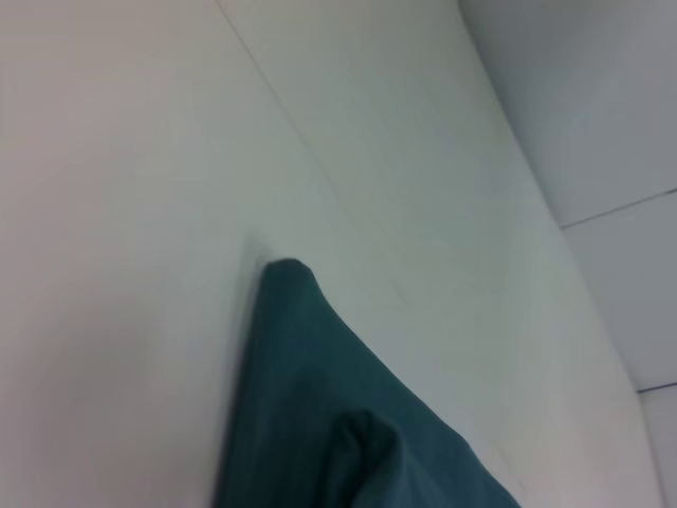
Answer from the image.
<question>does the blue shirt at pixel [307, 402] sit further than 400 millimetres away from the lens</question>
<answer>no</answer>
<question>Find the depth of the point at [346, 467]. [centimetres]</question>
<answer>about 23.3 centimetres</answer>
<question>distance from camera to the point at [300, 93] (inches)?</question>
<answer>about 13.2 inches</answer>
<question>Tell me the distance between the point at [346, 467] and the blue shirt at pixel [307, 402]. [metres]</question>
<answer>about 0.027 metres</answer>
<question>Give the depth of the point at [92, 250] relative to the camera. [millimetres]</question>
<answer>about 181 millimetres</answer>
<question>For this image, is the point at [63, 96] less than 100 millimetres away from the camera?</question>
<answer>no</answer>
